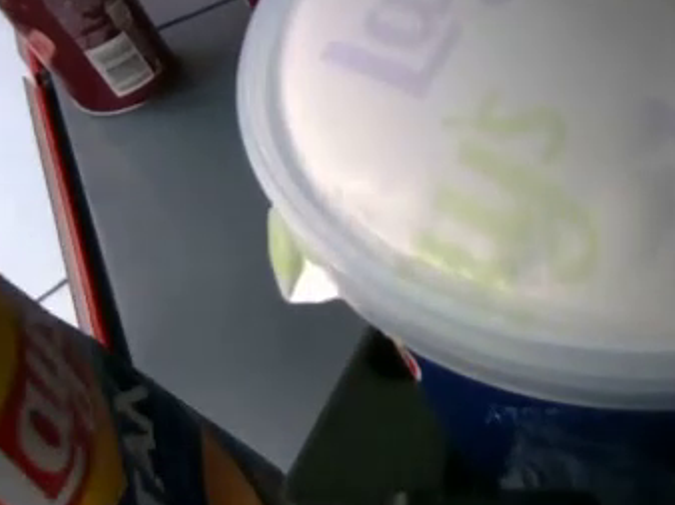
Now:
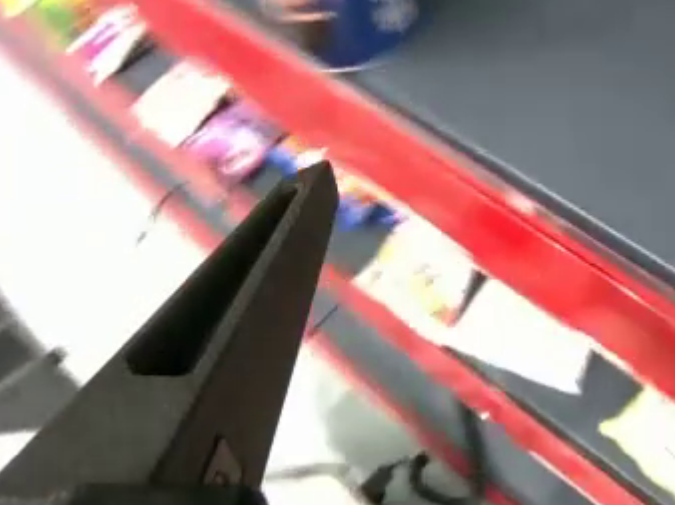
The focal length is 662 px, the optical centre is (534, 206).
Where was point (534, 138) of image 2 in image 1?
out of view
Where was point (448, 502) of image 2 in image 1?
out of view
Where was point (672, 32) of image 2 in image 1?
out of view
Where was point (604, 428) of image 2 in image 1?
out of view
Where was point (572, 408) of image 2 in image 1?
out of view
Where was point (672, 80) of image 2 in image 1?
out of view
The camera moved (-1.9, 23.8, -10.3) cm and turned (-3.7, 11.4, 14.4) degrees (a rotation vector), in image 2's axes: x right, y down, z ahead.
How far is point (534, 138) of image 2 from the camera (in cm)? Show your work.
In image 1: out of view, so can't triangulate
Estimated depth ≈ 28.5 cm
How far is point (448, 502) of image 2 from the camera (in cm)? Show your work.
In image 1: out of view, so can't triangulate
Estimated depth ≈ 100.3 cm
